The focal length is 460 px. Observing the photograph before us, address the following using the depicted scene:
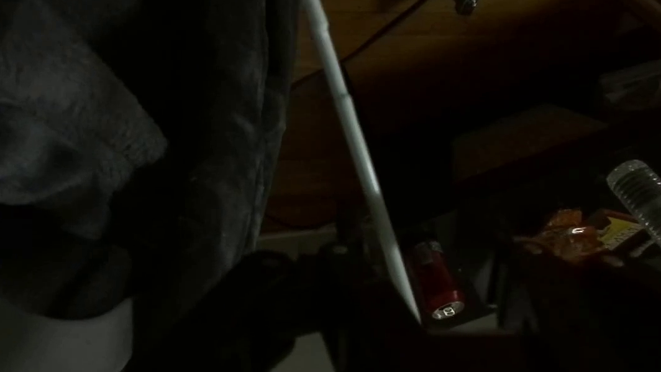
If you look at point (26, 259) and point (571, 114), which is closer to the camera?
point (26, 259)

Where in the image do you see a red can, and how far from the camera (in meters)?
(435, 280), 0.699 meters

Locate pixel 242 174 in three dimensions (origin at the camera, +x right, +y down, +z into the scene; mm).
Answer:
(-49, -6, 250)

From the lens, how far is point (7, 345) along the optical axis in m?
0.12

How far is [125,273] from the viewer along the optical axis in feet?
0.62

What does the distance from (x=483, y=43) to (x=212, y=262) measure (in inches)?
38.11

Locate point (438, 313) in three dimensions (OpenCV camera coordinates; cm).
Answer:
(16.0, 18.8, 68.4)

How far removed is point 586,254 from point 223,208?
2.375 feet

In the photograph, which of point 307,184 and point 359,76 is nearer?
point 359,76

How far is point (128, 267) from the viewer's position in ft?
0.64

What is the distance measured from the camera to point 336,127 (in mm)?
1108

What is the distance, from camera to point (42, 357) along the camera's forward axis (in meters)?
0.13

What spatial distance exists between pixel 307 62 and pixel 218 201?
0.76 meters

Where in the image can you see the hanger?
(365,168)

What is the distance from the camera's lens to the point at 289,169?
3.917 feet

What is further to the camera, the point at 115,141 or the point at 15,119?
the point at 115,141

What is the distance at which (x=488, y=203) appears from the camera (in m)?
0.72

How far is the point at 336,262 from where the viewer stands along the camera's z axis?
11.9 centimetres

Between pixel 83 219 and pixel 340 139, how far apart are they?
3.201 ft
